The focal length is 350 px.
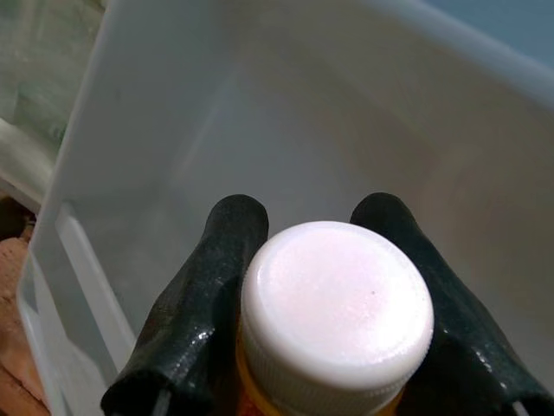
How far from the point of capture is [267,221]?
0.095 metres

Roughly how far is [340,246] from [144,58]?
0.667 ft

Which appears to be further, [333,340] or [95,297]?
[95,297]

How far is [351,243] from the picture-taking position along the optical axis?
6.1 cm

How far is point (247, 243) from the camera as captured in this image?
0.075 meters

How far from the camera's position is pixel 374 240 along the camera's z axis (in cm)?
6.2

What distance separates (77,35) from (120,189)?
0.281 m

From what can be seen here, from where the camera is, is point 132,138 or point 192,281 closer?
point 192,281

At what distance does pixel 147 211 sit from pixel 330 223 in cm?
25.6

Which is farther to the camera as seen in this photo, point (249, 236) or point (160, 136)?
point (160, 136)

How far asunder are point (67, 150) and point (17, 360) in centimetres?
26.9

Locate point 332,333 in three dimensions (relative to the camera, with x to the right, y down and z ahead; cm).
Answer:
(0.9, 1.9, 5.3)

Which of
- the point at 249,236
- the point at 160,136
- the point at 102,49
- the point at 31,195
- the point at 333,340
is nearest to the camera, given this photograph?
the point at 333,340

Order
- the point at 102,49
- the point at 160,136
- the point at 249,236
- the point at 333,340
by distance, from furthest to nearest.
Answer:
the point at 160,136 > the point at 102,49 > the point at 249,236 > the point at 333,340

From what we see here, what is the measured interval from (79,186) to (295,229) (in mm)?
232

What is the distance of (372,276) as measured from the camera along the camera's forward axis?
58 mm

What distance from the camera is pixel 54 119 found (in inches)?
19.18

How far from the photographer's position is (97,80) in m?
0.208

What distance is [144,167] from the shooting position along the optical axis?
0.267 metres

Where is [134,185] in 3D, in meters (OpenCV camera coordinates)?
(-0.109, -0.015, 0.272)

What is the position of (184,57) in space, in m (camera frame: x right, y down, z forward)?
(-0.059, -0.096, 0.228)

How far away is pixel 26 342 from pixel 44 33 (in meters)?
0.367

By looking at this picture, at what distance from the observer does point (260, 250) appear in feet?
0.199
